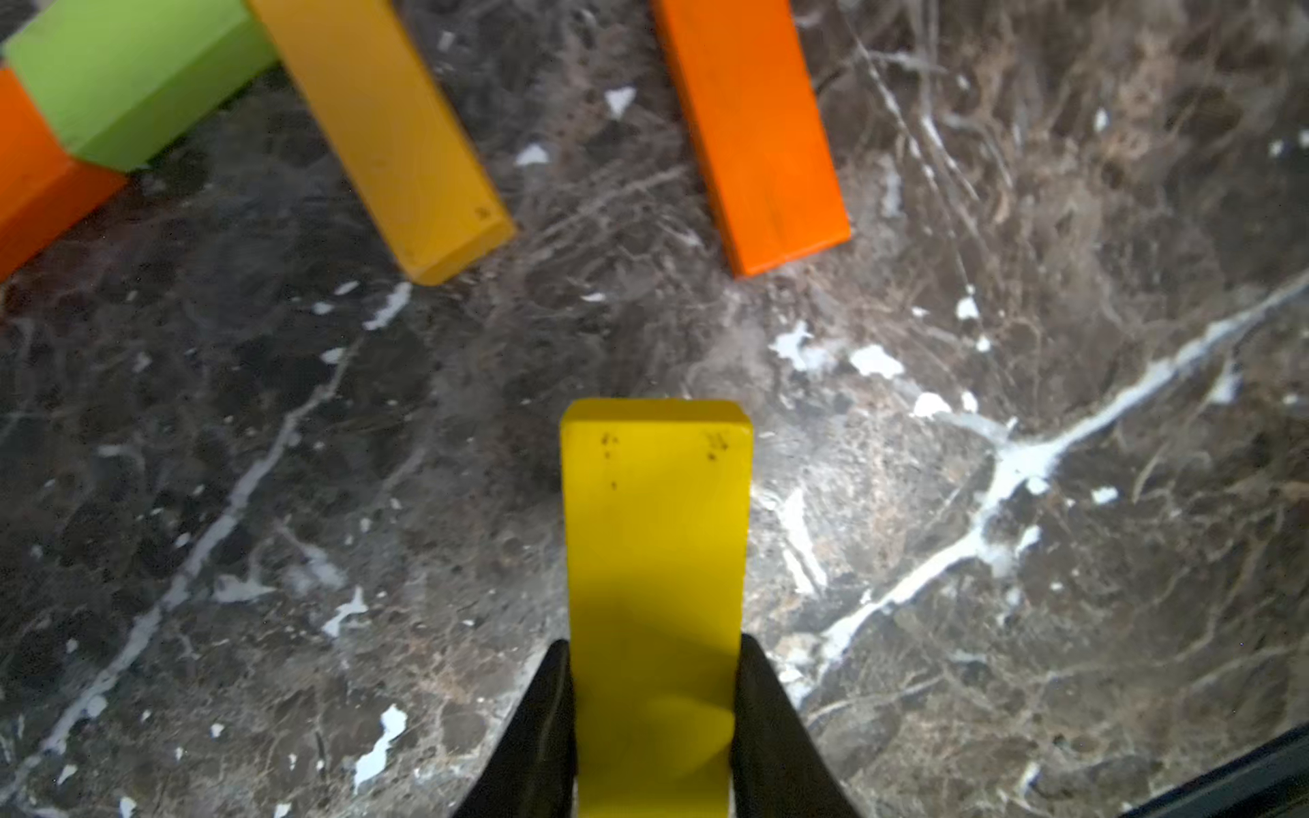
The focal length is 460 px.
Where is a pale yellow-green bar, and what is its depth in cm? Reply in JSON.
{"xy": [656, 458], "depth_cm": 7.1}
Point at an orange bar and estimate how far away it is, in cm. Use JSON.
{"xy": [733, 55], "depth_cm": 11.2}
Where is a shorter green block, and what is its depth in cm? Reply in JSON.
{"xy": [125, 69], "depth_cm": 11.5}
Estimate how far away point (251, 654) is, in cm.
14.9
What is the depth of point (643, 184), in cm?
12.9
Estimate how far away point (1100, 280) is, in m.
0.13
